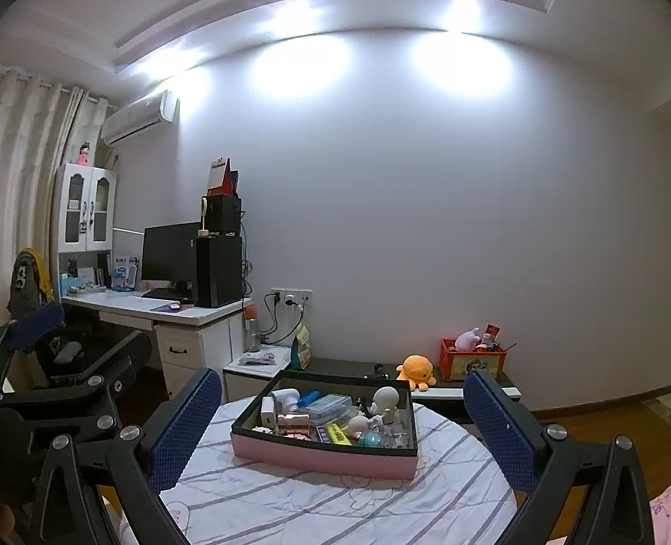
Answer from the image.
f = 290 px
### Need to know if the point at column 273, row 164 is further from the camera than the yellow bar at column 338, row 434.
yes

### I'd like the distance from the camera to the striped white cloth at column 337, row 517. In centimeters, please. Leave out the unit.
26.0

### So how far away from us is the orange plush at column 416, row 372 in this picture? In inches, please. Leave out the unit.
48.8

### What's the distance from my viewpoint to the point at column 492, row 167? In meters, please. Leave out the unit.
1.387

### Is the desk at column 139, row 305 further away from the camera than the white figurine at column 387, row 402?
yes

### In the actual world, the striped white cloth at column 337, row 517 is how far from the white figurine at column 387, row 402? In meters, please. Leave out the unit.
0.245

